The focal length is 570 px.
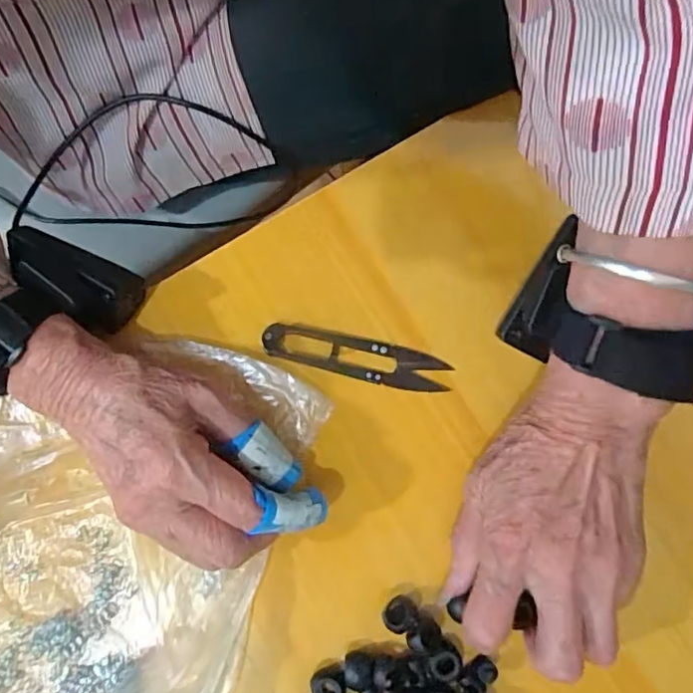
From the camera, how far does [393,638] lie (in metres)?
0.293

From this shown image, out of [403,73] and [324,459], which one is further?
[403,73]

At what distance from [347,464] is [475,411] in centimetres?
7.5

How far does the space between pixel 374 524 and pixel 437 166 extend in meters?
0.209

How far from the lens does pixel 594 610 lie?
25.7 cm

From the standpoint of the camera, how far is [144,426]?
252mm

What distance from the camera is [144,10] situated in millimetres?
307

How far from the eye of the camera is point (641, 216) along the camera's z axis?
0.716 ft

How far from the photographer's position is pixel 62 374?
0.865 ft

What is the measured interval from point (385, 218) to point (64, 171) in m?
0.214

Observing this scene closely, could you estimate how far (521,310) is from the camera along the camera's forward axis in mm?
289

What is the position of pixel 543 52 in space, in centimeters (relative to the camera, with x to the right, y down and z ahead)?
(7.0, -10.5, 21.4)

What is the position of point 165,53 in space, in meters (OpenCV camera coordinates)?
(-0.104, -0.167, 0.325)

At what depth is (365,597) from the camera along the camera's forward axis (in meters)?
0.296

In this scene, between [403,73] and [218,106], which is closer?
[218,106]

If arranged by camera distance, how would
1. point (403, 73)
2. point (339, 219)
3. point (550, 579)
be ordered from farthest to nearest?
point (403, 73), point (339, 219), point (550, 579)

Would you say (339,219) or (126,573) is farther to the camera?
(339,219)

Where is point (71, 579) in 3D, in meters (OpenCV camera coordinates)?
(-0.144, 0.122, 0.287)

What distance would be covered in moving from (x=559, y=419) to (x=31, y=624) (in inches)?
11.10

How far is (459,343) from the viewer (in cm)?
32.6

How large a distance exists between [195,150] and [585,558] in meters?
0.318

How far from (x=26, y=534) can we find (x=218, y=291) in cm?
16.6

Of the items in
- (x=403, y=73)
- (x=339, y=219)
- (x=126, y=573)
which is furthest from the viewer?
(x=403, y=73)
